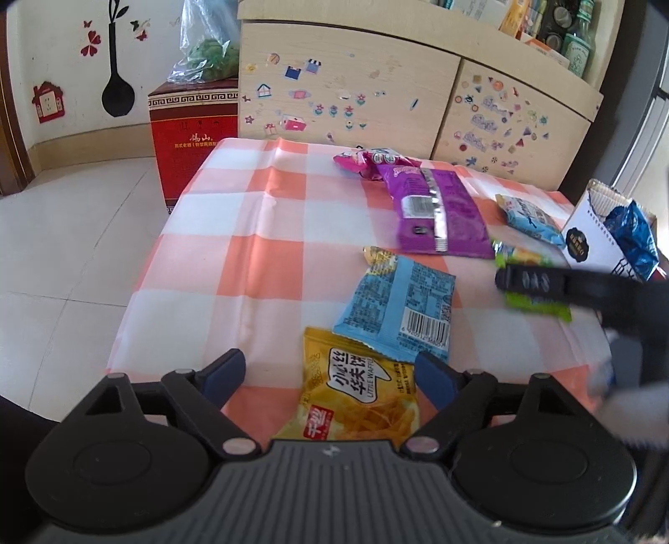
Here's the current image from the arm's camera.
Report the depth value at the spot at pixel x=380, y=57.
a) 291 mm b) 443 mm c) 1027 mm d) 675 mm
a

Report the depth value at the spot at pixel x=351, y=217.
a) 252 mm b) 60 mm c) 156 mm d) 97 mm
a

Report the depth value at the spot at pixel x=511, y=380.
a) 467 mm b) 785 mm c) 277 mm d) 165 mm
d

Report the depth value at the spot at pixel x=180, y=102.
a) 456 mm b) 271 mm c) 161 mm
a

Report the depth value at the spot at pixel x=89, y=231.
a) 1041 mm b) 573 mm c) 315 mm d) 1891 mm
b

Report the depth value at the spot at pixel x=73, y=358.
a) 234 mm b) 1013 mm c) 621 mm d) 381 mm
d

